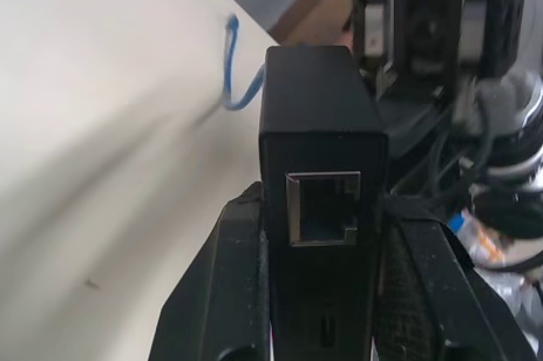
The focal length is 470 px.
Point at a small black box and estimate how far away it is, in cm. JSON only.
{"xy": [323, 140], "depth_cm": 7.4}
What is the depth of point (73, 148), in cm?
23.2
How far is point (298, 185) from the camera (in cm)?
7.6
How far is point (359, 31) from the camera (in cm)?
17.4
